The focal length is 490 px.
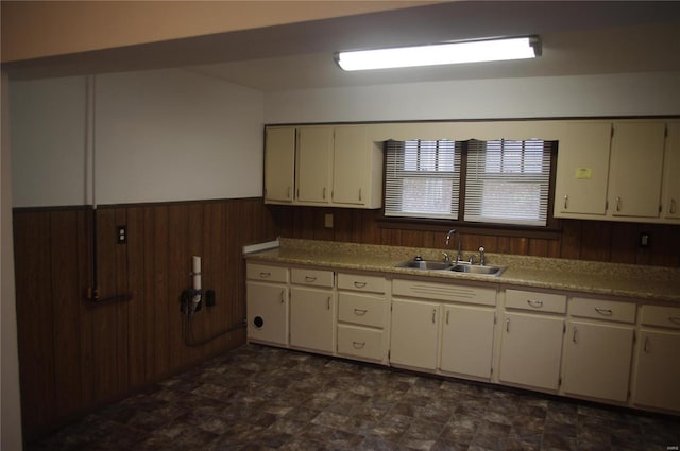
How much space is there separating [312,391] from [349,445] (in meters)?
0.80

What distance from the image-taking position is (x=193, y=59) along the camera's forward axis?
197 cm

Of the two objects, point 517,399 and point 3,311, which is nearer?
point 3,311

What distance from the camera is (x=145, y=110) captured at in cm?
353

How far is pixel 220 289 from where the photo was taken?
435cm

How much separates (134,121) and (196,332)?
1762 millimetres

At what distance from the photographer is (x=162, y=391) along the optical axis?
3.61 m

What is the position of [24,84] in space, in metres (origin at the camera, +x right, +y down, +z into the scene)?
(-1.75, -0.78, 2.71)

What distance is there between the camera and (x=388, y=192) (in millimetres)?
4605

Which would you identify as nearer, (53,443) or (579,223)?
(53,443)

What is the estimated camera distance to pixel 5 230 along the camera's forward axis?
2135 millimetres

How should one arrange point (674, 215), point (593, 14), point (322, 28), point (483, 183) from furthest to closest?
point (483, 183) → point (674, 215) → point (322, 28) → point (593, 14)

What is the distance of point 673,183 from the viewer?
347 centimetres

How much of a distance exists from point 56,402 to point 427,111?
11.3ft

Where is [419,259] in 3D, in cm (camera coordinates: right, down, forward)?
(72, 31, 443)

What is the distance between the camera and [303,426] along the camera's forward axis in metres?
3.18

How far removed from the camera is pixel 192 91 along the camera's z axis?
13.0 ft

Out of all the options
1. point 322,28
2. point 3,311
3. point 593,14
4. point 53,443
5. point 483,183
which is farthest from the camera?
point 483,183

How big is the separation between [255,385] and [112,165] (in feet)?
6.32

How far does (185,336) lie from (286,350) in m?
0.97

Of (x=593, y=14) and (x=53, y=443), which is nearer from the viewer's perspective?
(x=593, y=14)

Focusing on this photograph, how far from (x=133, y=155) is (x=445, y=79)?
8.17ft

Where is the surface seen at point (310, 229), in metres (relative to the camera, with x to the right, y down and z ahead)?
(-0.30, 0.04, 4.96)
